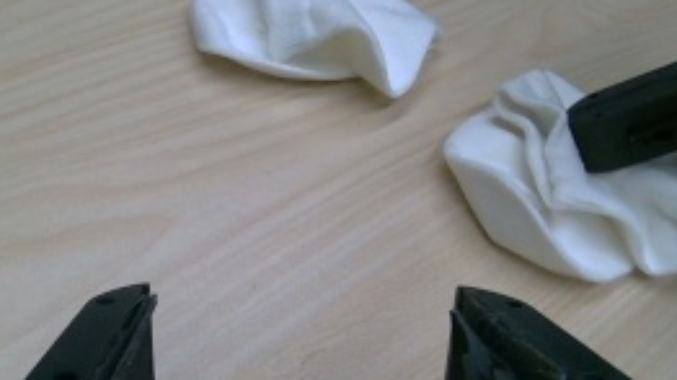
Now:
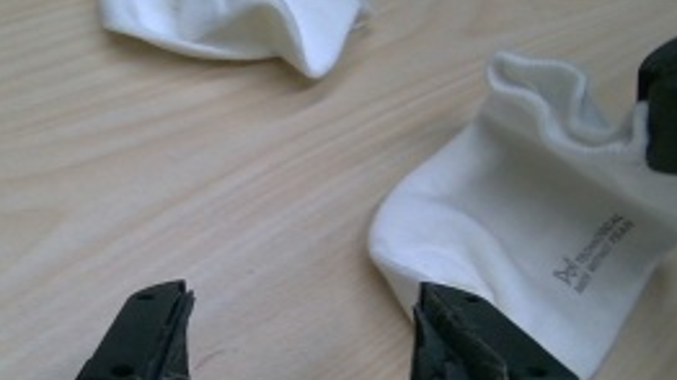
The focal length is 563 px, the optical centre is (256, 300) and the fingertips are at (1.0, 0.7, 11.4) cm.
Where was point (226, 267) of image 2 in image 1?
[322, 272]
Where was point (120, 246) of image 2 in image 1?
[224, 251]
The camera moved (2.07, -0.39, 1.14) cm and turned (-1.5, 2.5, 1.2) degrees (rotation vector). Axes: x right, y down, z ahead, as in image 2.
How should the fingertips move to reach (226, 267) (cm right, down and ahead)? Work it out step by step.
Same point in image 1: (322, 272)
Lens distortion: small
Without the rotation = (322, 272) rotated by (1.5, -2.5, -1.2) degrees = (297, 256)
Shift in x = 297 − 226 = 71 px
Pixels from centre = 297 − 256 = 41 px
Depth = (focal length × move right − pixels from centre × move ahead) / shift = (563 × 2.07 − 41 × 1.14) / 71 = (1165.41 − 46.74) / 71 = 1118.67 / 71 = 15.8 cm
Right of the camera = (x − centre x) × depth / focal length = (226 − 256) × 15.8 / 563 = -0.8 cm
Down from the camera = (y − centre y) × depth / focal length = (267 − 300) × 15.8 / 563 = -0.9 cm
From the fingertips = (right, down, depth) − fingertips = (-0.8, -0.9, 15.8) − (1.0, 0.7, 11.4) = (-1.8, -1.6, 4.4) cm
Would closing now pinch that exact spot? no
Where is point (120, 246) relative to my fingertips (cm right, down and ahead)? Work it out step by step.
Same point in image 1: (224, 251)
Lens distortion: small
Without the rotation = (224, 251) rotated by (1.5, -2.5, -1.2) degrees = (198, 237)
Shift in x = 198 − 120 = 78 px
Pixels from centre = 198 − 256 = -58 px
Depth = (focal length × move right − pixels from centre × move ahead) / shift = (563 × 2.07 − (-58) × 1.14) / 78 = (1165.41 − (-66.12)) / 78 = 1231.53 / 78 = 15.8 cm
Right of the camera = (x − centre x) × depth / focal length = (120 − 256) × 15.8 / 563 = -3.8 cm
Down from the camera = (y − centre y) × depth / focal length = (246 − 300) × 15.8 / 563 = -1.5 cm
From the fingertips = (right, down, depth) − fingertips = (-3.8, -1.5, 15.8) − (1.0, 0.7, 11.4) = (-4.8, -2.2, 4.4) cm
Would closing now pinch that exact spot? no
